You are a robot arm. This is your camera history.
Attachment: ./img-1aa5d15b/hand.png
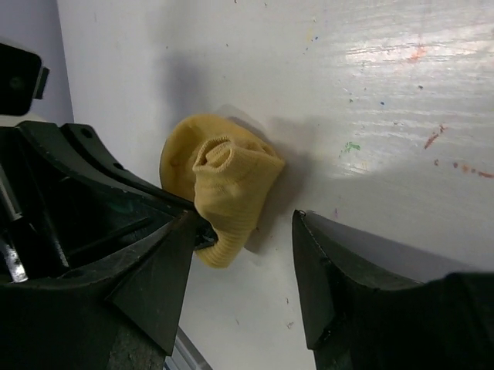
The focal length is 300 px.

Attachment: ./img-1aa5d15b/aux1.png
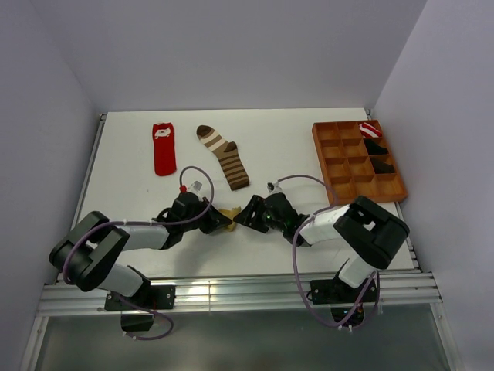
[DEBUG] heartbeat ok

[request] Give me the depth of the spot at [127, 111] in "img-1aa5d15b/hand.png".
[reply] 32.2 cm
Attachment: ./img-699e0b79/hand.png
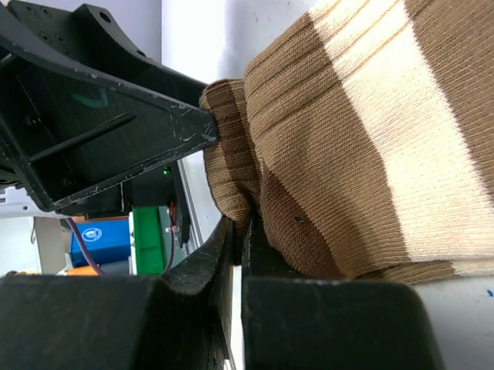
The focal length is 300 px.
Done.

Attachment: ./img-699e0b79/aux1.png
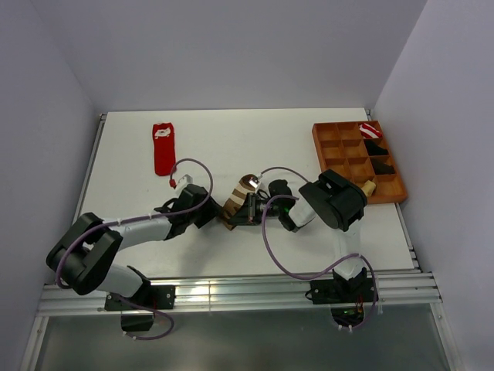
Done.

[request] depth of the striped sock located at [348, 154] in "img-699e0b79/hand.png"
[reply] 8.5 cm
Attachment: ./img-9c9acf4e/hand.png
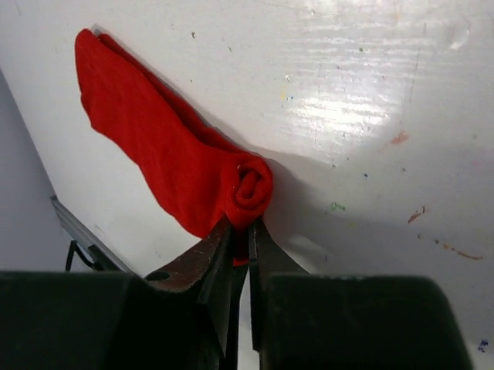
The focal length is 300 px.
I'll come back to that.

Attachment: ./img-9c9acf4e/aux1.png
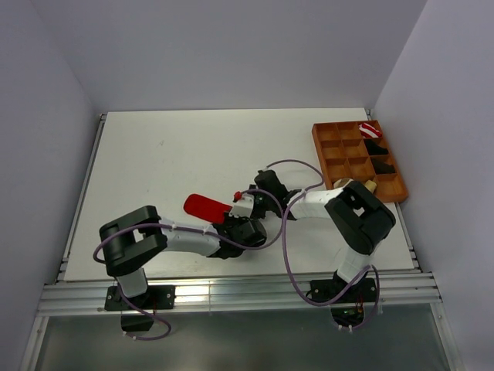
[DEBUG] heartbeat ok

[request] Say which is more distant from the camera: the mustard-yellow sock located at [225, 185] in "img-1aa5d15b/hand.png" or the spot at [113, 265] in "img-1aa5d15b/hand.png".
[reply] the mustard-yellow sock located at [225, 185] in "img-1aa5d15b/hand.png"
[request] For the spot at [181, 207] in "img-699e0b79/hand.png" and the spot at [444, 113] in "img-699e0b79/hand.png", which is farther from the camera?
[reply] the spot at [181, 207] in "img-699e0b79/hand.png"
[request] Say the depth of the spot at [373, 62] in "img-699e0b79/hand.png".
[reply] 7.5 cm
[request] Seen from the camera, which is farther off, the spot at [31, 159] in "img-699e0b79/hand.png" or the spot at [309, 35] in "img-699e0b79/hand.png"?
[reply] the spot at [31, 159] in "img-699e0b79/hand.png"
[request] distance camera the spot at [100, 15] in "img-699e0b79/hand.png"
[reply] 18.9 cm
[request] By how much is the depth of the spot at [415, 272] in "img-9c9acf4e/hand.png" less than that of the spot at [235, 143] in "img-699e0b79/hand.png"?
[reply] 2.0 cm
